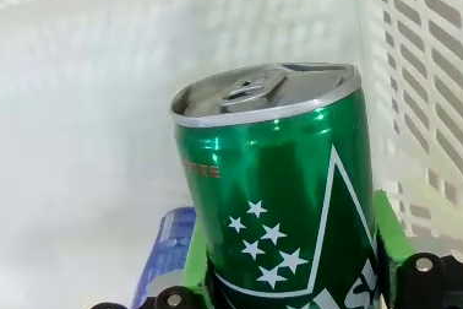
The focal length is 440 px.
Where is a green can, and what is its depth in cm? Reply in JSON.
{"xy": [272, 141], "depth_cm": 9.6}
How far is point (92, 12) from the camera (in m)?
0.243
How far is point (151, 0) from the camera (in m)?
0.245
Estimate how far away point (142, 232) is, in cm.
27.0
